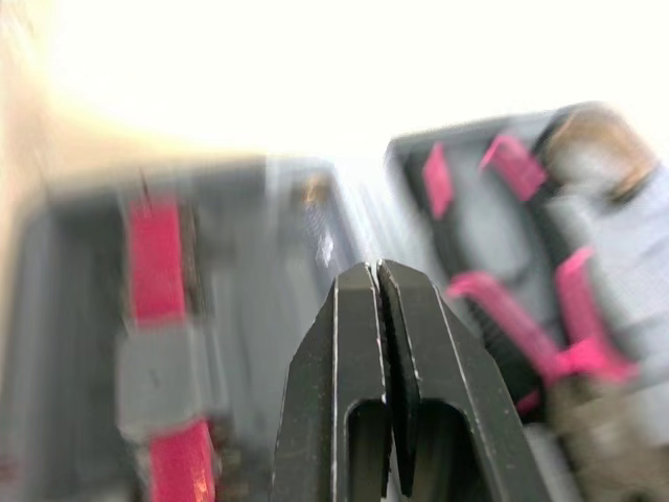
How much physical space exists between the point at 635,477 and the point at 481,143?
12.9cm

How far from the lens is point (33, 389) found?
11.7cm

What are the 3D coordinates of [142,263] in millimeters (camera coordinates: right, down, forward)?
(-65, 4, 137)

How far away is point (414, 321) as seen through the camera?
0.224 ft

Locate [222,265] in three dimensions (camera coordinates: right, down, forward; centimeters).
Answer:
(-4.1, 0.5, 14.6)

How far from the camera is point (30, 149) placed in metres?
0.185

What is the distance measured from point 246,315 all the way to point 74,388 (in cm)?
5.6

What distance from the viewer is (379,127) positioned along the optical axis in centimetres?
19.1

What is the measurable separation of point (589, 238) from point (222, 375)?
14.3 centimetres

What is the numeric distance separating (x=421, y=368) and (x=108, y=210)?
5.22 inches

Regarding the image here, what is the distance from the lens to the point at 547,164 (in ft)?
0.566

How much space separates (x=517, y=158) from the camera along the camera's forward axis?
174 mm

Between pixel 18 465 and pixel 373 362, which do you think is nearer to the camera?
pixel 373 362

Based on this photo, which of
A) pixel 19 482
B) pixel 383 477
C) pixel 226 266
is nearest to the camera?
pixel 383 477

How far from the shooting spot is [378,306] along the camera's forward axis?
7.5 cm

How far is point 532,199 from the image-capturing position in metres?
0.162

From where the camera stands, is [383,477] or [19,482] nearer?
[383,477]
